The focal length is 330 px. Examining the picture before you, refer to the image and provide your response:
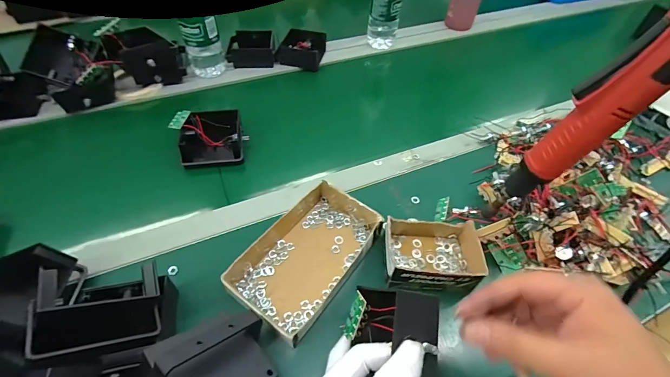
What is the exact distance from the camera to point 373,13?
0.70 metres

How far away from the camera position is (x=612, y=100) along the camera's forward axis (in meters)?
0.25

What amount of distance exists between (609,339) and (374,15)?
0.68 meters

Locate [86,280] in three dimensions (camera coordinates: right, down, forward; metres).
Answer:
(-0.278, 0.103, 0.374)

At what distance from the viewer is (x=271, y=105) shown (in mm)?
738

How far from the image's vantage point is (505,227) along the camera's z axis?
0.41 meters

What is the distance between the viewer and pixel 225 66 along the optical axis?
0.67m

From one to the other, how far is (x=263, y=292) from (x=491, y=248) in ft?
0.95

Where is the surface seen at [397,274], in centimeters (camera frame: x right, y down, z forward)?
(6.7, 9.2, 35.9)

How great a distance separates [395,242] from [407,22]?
1108 millimetres

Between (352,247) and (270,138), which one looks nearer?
(352,247)

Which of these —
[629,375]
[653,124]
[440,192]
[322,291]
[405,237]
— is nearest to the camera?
[629,375]

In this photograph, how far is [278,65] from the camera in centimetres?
68.6

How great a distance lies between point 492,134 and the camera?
0.56 metres

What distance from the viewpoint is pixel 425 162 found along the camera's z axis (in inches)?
20.74

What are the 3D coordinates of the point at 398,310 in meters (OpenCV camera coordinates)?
(0.050, 0.096, 0.263)

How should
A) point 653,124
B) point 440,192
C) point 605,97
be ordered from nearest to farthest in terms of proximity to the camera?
point 605,97
point 440,192
point 653,124

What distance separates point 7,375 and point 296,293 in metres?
0.25

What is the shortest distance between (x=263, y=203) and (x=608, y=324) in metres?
0.39

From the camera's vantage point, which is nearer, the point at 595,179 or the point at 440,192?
the point at 595,179

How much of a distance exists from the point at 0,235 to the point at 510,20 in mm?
1179

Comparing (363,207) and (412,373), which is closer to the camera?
(412,373)

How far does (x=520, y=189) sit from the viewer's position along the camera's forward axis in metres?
0.35
